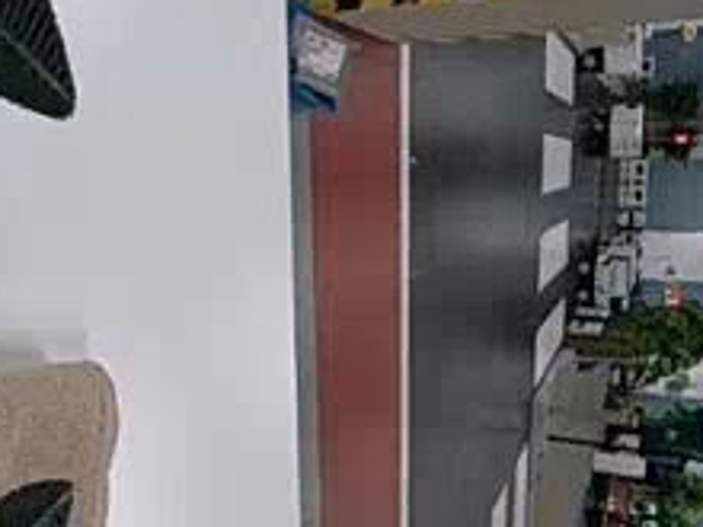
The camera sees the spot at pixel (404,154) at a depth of 322 centimeters.
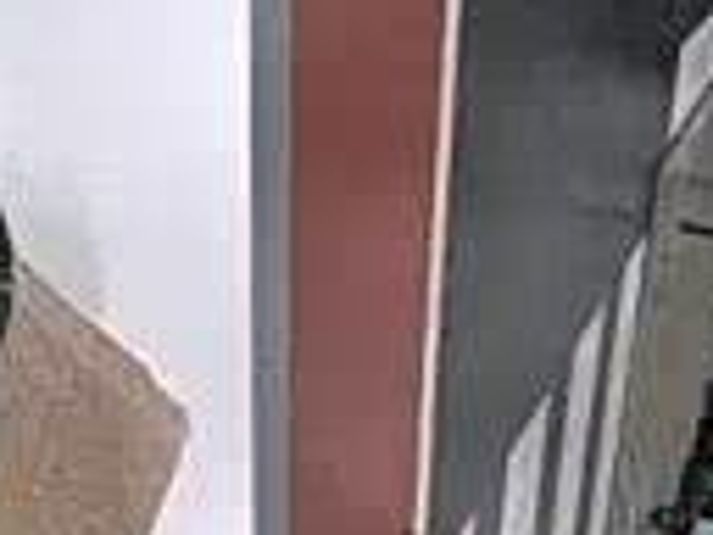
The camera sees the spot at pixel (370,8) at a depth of 281 centimeters.
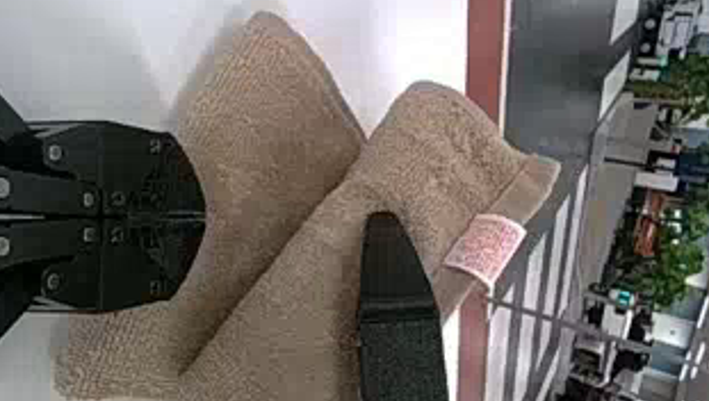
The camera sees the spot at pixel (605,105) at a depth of 648 centimeters.
